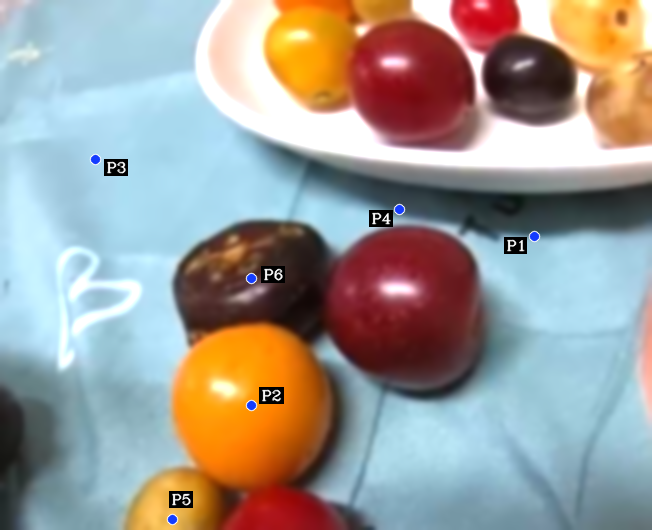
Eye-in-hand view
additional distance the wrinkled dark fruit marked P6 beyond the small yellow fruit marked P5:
1.4 inches
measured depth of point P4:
7.2 inches
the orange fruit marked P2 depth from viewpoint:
4.7 inches
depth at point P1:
6.4 inches
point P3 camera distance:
10.3 inches
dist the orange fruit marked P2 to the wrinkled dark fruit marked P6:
1.6 inches
